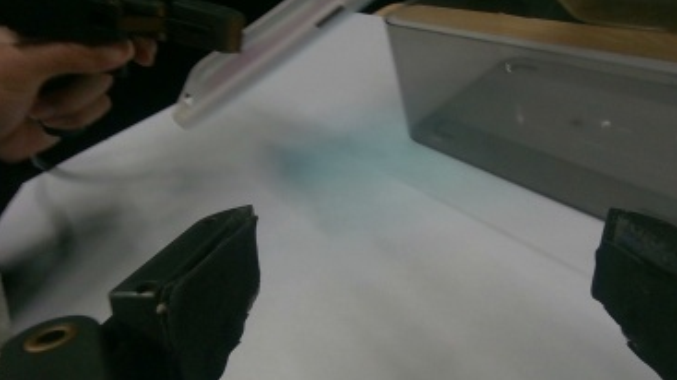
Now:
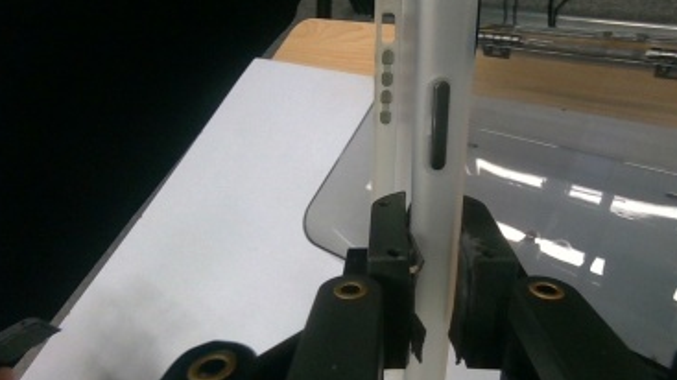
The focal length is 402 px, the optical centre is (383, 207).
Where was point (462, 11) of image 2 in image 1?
out of view
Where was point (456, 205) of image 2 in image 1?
moved
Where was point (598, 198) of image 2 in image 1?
hidden
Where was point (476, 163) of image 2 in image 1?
hidden
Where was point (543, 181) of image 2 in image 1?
hidden
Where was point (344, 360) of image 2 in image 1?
on the gripper
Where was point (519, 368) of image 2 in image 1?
on the gripper
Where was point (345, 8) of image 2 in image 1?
hidden
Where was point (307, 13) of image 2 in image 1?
hidden
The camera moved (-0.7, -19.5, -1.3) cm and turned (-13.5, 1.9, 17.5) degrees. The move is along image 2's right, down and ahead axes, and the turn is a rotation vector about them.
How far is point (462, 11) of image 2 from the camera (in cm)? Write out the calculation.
Match in image 1: out of view, so can't triangulate
Depth ≈ 6.7 cm
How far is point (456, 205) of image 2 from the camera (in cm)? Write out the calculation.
Match in image 1: it moved, so can't triangulate
Depth ≈ 7.9 cm
